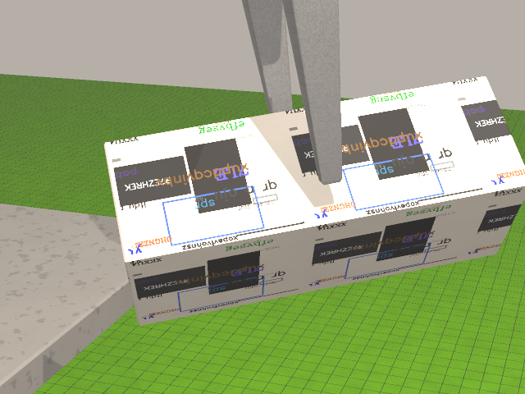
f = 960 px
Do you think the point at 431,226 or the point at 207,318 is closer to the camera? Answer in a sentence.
Of the point at 431,226 and the point at 207,318, the one in front from the camera's view is the point at 431,226.
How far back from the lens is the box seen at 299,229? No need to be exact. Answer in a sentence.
The distance between the camera and the box seen at 299,229 comes out to 46 cm.
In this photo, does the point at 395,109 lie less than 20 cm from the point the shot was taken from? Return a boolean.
false
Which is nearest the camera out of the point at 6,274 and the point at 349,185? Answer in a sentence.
Of the point at 6,274 and the point at 349,185, the lower depth value goes to the point at 349,185.
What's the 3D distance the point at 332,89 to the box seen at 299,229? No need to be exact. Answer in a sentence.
In the real scene, the point at 332,89 and the box seen at 299,229 are separated by 7 cm, point to point.
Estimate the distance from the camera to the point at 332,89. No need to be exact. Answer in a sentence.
The point at 332,89 lies at roughly 44 cm from the camera.
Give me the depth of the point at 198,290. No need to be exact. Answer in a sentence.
The point at 198,290 appears at a camera distance of 50 cm.
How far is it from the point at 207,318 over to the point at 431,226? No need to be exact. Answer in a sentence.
The point at 207,318 and the point at 431,226 are 210 cm apart.
